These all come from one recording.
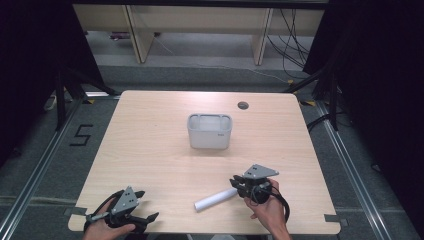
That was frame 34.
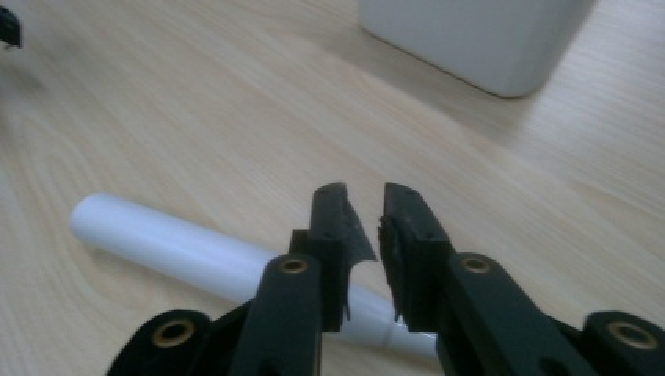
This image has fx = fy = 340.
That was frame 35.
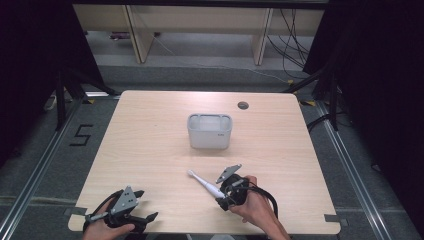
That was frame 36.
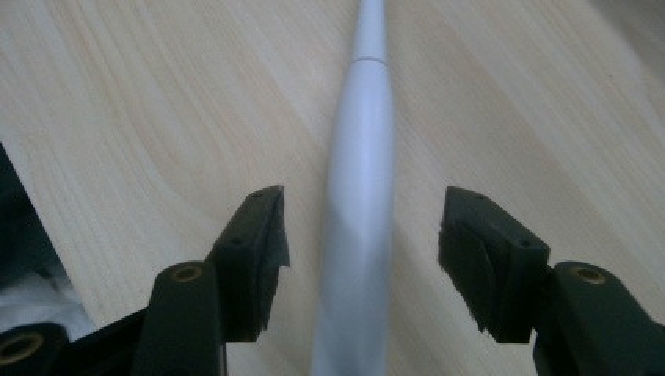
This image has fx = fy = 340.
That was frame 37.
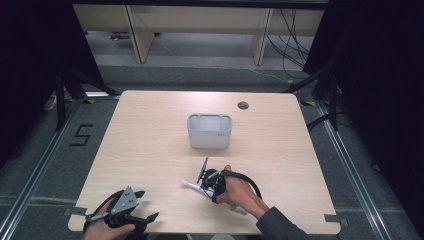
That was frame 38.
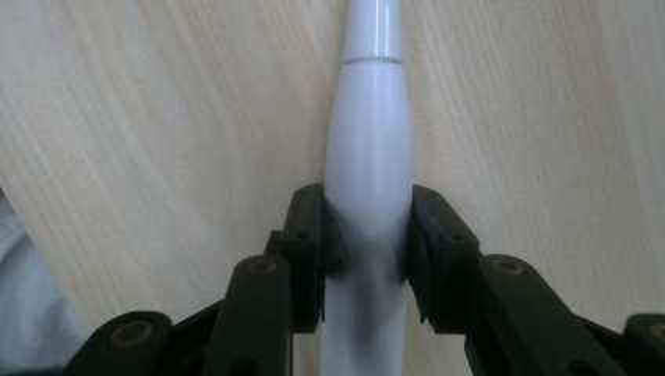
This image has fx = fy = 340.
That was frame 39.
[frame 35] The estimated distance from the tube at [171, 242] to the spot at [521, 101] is nine inches.
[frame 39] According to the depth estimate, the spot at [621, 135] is four inches from the camera.
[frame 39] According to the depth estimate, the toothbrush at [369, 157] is three inches from the camera.
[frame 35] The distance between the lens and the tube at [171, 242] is six inches.
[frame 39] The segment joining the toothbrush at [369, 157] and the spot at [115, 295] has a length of four inches.
